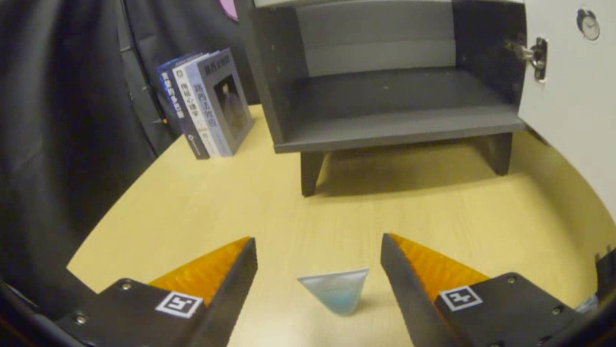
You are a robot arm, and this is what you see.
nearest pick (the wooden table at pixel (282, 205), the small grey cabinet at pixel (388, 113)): The small grey cabinet.
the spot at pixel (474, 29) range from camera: 28.9 cm.
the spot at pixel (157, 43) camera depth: 57.1 cm.
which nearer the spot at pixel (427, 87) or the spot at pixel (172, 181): The spot at pixel (427, 87).
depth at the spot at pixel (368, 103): 33.3 cm.
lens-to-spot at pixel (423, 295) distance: 8.0 cm.
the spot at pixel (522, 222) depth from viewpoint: 24.4 cm.
